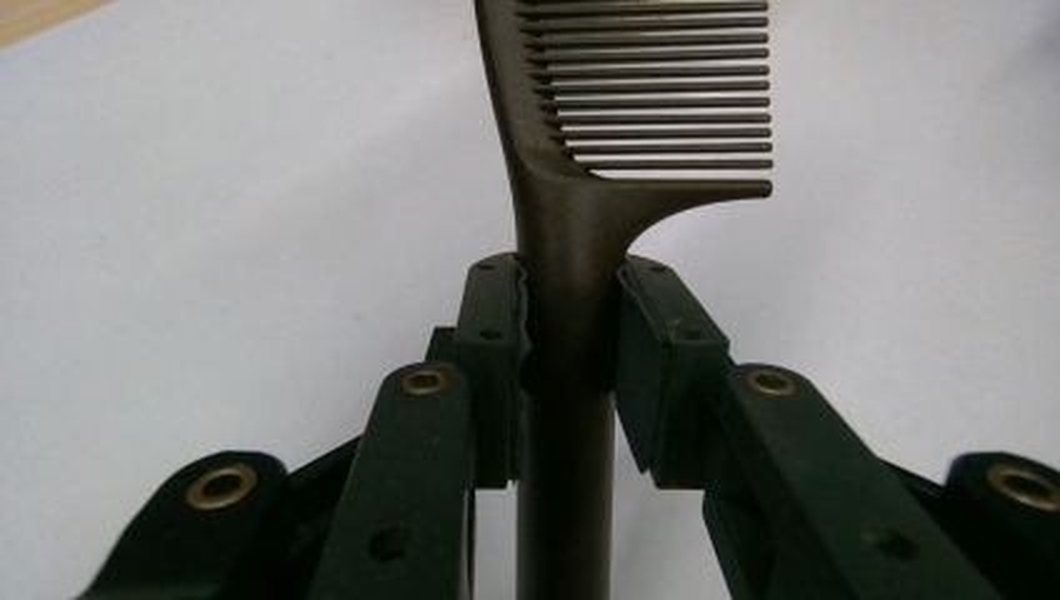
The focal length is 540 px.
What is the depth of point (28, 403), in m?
0.17
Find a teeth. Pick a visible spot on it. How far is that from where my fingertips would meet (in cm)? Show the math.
Where the fingertips would meet: at (576, 336), depth ≈ 11.4 cm
Teeth: at (648, 68), depth ≈ 9.8 cm
Ahead = object depth - fingertip depth = 9.8 - 11.4 = -1.6 cm
Right of the fingertips ≈ 1.2 cm
Down from the fingertips ≈ -4.9 cm
Distance = √(ahead² + right² + down²) = √((-1.6)² + 1.2² + (-4.9)²) = 5.3 cm
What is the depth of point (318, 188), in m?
0.21
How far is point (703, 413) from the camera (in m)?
0.08
